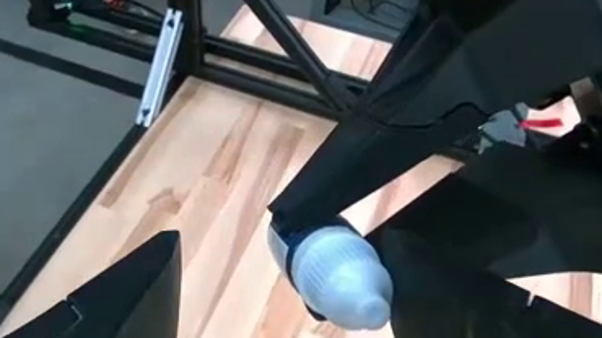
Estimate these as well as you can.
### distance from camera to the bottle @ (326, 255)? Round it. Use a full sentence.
The estimated depth of the bottle @ (326, 255) from the camera is 11 cm.

